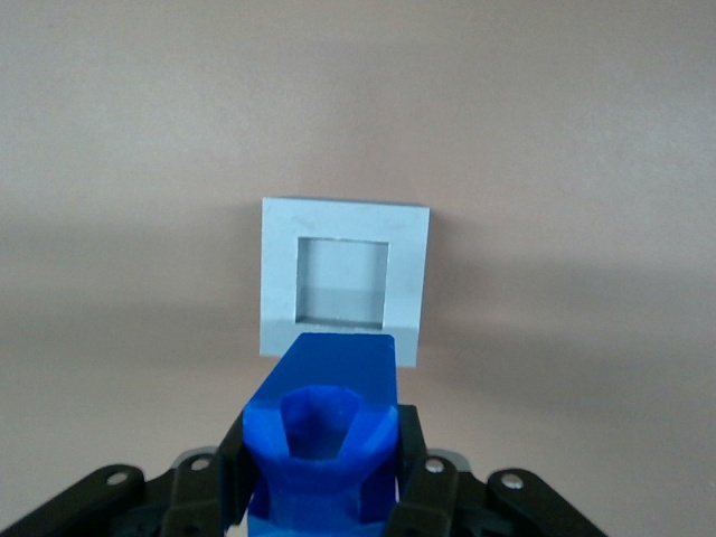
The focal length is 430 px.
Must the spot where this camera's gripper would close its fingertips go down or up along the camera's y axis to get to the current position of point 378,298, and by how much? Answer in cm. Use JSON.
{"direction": "up", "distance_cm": 3.7}

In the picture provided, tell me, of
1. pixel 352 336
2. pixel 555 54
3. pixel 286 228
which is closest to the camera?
pixel 352 336

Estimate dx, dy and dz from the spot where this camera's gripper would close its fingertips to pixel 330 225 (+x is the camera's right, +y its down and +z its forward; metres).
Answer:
(-0.008, -0.077, 0.076)

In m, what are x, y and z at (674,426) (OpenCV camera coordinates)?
(0.237, 0.120, 0.325)

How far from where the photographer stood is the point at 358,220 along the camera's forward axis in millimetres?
230

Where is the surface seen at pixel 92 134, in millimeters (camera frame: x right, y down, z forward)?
(-197, -98, 311)

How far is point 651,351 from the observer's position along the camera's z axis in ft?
1.034

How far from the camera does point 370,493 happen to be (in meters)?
0.124

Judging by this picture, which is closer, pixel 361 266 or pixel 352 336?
pixel 352 336

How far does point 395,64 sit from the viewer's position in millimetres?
290

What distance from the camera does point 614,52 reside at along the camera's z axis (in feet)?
0.921

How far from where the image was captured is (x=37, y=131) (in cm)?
31.2

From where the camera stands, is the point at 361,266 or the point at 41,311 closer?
the point at 361,266

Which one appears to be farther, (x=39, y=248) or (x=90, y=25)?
(x=39, y=248)

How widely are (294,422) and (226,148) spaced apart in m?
0.230

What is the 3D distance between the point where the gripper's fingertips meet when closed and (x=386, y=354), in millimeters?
37

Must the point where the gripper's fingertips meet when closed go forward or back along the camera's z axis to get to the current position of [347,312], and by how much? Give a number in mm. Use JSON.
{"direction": "forward", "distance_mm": 99}

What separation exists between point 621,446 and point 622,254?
151mm

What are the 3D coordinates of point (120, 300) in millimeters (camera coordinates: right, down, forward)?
(-188, 24, 332)

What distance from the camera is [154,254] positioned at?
1.062 ft

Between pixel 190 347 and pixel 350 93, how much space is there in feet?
0.739

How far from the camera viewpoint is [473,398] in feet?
1.083

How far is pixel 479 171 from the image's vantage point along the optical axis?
0.299 metres

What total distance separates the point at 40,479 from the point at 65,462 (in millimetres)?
29

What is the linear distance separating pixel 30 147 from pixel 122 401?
0.206 meters

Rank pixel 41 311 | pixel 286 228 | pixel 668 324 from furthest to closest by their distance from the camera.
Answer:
pixel 41 311 > pixel 668 324 > pixel 286 228

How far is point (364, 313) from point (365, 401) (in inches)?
4.67
